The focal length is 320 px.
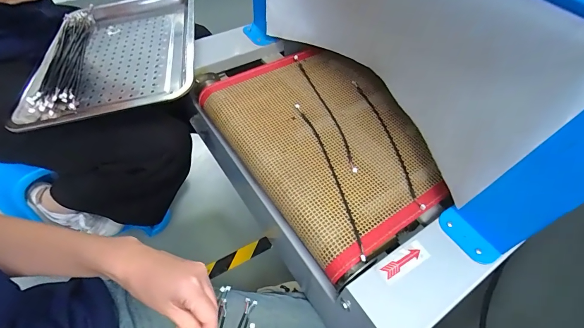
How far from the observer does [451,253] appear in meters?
0.40

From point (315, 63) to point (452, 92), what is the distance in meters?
0.26

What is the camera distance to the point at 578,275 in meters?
1.08

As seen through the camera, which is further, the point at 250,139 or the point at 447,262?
the point at 250,139

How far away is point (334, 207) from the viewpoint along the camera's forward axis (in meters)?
0.45

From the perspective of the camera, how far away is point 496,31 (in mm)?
346

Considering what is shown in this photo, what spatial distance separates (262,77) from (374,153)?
26.0 cm

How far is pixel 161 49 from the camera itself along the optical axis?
633 millimetres

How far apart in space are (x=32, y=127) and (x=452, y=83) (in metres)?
0.65

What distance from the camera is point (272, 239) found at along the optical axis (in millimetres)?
1007

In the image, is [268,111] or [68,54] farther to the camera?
[68,54]

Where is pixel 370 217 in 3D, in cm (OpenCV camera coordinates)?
(10.8, 7.3, 43.8)

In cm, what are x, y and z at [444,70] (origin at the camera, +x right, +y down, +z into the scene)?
(23.1, -14.1, 48.1)

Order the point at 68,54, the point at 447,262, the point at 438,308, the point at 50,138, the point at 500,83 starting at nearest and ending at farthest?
the point at 438,308, the point at 447,262, the point at 500,83, the point at 50,138, the point at 68,54

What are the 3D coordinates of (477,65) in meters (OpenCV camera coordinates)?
(0.250, -0.133, 0.429)

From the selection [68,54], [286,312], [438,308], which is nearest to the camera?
[438,308]

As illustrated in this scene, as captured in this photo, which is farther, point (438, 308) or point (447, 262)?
point (447, 262)

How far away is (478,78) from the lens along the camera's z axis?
451 mm

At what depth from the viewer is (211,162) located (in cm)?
120.7

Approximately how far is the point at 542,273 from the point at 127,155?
1394mm

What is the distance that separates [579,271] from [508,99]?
1.03m

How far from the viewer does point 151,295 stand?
0.30 meters

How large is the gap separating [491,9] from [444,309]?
12.51 inches
